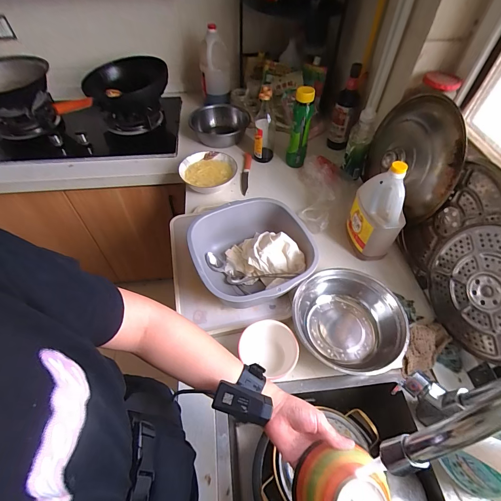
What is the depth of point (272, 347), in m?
0.575
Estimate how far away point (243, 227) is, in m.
0.622
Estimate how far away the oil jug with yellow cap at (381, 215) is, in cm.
70.5
